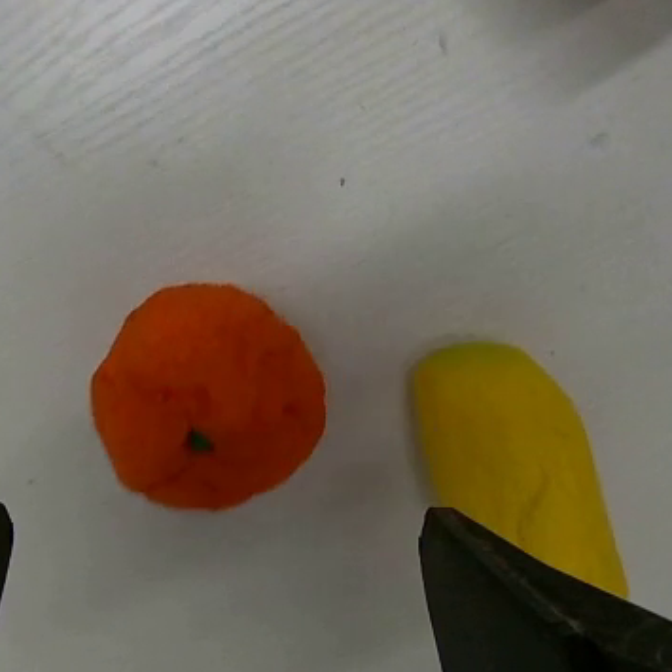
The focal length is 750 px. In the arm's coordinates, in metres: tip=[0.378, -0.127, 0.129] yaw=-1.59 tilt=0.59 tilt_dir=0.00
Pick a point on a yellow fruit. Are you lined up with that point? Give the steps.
Yellow fruit: pixel (506, 451)
Where the gripper would land: (223, 452)
Gap right in the picture ≈ 0.084 m
Gap up in the picture ≈ -0.010 m
Picture right, in the arm's axes = (cos(yaw), sin(yaw)) = (cos(-1.59), sin(-1.59)) = (-0.019, -1.000)
Picture up, in the arm's axes = (-sin(yaw), cos(yaw)) = (1.000, -0.019)
Move = gap right × picture right + gap up × picture up = 0.084 × (-0.019, -1.000) + (-0.010) × (1.000, -0.019) = (-0.012, -0.084) m
Goal = tip + move = (0.378, -0.127) + (-0.012, -0.084) = (0.366, -0.211) m
Length of the move = √((-0.012)² + (-0.084)²) = 0.085 m
Lined up (within 0.02 m)? 0.085 ≥ 0.02, so no
